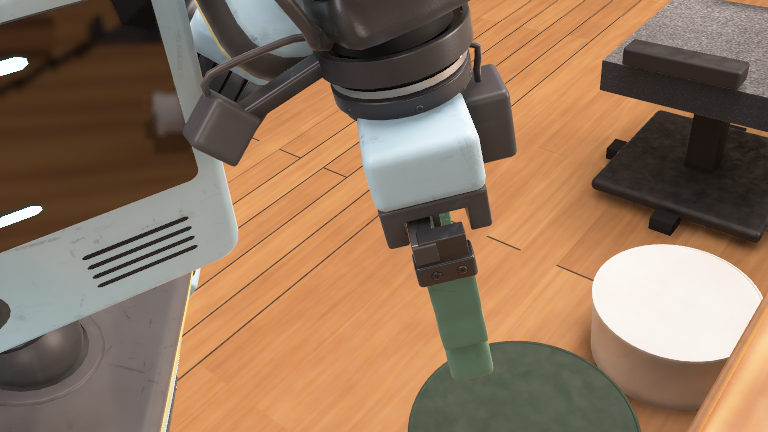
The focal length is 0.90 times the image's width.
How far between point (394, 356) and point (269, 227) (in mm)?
841

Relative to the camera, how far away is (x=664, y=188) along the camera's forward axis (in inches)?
98.58

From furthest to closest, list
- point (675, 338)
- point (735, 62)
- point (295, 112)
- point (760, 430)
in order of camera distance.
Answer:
1. point (295, 112)
2. point (735, 62)
3. point (675, 338)
4. point (760, 430)

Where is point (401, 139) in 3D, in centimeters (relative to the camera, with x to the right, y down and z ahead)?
(0.7, -3.1, 28.1)

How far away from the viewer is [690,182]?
251.4cm

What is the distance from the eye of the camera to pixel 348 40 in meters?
0.266

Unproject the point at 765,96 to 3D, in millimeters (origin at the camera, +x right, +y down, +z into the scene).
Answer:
(1098, -344, 2004)

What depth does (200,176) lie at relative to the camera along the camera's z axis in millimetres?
394

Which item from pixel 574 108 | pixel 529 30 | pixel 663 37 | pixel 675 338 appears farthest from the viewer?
pixel 529 30

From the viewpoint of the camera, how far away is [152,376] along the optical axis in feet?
1.711

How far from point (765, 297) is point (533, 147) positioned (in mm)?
1786

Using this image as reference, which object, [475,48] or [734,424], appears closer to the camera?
[475,48]

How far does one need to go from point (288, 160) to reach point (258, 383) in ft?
3.996

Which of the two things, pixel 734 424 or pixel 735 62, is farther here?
pixel 735 62

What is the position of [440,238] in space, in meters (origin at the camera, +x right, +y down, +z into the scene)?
(0.023, 0.009, 0.285)

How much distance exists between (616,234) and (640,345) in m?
0.732

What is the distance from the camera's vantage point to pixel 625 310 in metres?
1.896

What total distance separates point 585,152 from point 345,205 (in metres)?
1.013

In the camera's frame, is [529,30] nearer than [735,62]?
No

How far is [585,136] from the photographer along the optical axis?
296.1 cm

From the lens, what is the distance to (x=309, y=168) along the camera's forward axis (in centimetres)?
300.6

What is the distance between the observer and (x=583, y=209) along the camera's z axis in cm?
258.7

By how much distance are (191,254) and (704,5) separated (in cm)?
256.3
